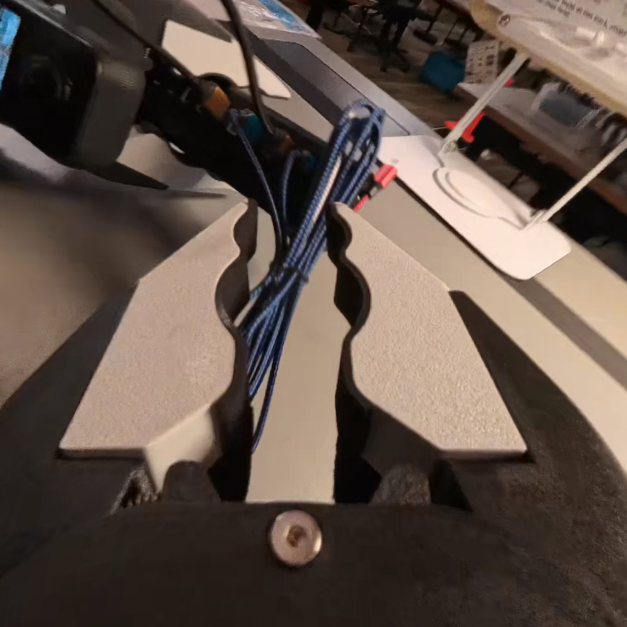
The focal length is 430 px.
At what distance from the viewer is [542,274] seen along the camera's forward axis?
433mm

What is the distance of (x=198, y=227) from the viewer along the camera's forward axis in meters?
0.283

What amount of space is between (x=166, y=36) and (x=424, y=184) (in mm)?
319

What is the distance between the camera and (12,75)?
0.433 ft

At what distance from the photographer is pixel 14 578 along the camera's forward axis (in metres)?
0.052

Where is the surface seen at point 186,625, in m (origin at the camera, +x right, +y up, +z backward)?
(-0.013, -0.031, -0.049)

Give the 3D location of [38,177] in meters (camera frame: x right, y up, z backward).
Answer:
(-0.175, 0.088, -0.252)

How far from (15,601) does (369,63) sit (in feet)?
14.618

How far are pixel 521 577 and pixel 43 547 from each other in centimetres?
5.7

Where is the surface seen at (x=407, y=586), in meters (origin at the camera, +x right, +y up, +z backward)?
(0.010, -0.029, -0.053)

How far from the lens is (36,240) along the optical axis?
22.6cm

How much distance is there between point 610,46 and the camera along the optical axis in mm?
377

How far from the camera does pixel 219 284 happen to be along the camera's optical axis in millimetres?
96

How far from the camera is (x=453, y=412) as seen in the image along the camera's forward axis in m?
0.075

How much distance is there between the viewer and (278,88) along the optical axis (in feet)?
0.857

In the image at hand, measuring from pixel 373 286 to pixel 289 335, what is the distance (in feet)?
0.537
